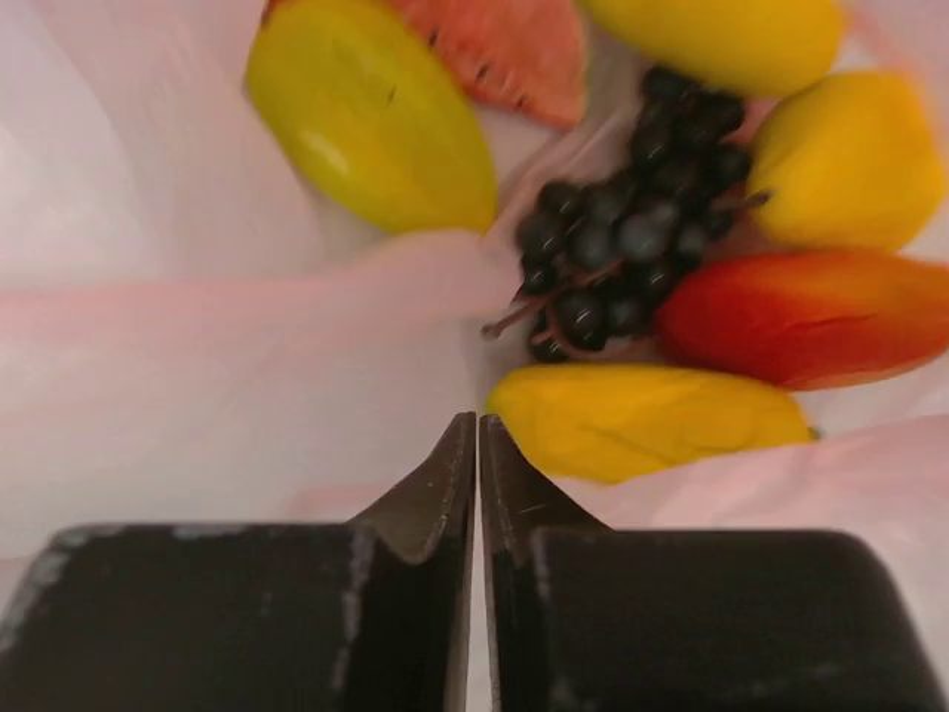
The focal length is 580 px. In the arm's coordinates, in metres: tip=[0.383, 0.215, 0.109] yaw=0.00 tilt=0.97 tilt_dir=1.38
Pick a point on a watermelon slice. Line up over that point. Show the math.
Watermelon slice: at (497, 45)
Going straight down, the gripper lands at: (420, 413)
Gap right in the image ≈ 0.025 m
Gap up in the image ≈ 0.144 m
Image right, in the arm's axes = (cos(yaw), sin(yaw)) = (cos(0.00), sin(0.00)) = (1.000, 0.000)
Image up, in the arm's axes = (-sin(yaw), cos(yaw)) = (0.000, 1.000)
Move = gap right × image right + gap up × image up = 0.025 × (1.000, 0.000) + 0.144 × (0.000, 1.000) = (0.025, 0.144) m
Goal = tip + move = (0.383, 0.215) + (0.025, 0.144) = (0.408, 0.359) m
Length of the move = √(0.025² + 0.144²) = 0.146 m
Lined up before moving (within 0.02 m)? 0.146 ≥ 0.02, so no
